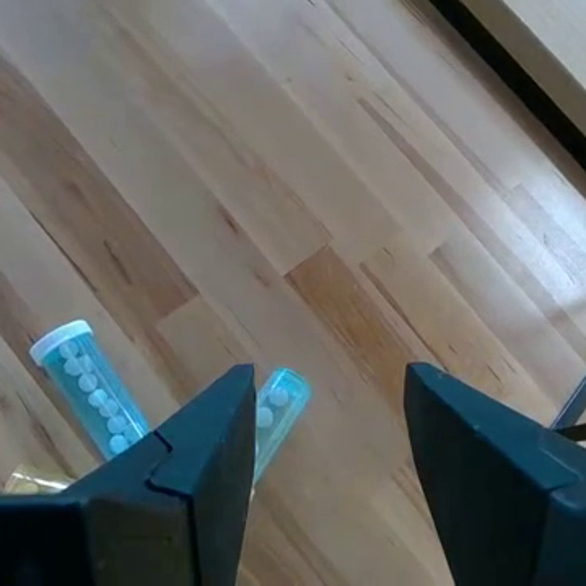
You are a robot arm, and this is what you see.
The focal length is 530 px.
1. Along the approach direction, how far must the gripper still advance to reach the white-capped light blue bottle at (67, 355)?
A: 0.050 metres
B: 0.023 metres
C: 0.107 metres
C: 0.107 metres
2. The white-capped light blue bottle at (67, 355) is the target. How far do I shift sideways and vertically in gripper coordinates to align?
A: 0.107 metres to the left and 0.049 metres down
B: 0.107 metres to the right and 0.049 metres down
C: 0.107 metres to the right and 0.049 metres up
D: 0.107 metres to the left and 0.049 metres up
A: 0.107 metres to the left and 0.049 metres down
